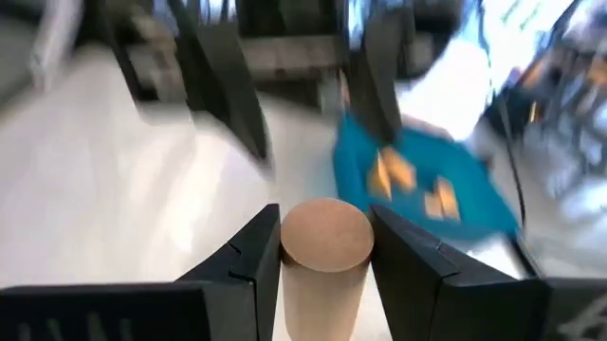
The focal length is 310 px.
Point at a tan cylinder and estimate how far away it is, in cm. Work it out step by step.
Location: (327, 231)
Edge pixels: (283, 269), (367, 269)
Size in pixels = 367 - 283 = 84 px
Actual size: about 2.5 cm
Distance = focal length * actual size / size in pixels = 310 * 2.5 / 84 = 9.2 cm
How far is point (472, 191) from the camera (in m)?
0.505
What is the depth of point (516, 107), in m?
2.859
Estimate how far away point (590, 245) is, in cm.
220.3
